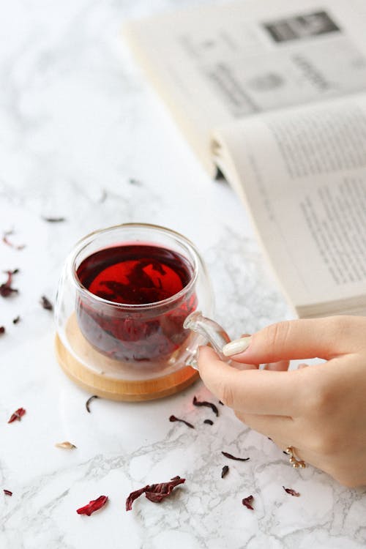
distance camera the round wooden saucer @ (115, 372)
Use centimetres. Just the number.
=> 63.5
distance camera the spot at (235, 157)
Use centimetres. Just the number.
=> 77.1
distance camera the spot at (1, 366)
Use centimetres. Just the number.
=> 65.3
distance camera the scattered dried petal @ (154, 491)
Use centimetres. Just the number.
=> 58.8
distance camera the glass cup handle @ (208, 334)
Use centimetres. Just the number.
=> 61.4
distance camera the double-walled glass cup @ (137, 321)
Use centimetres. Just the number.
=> 60.7
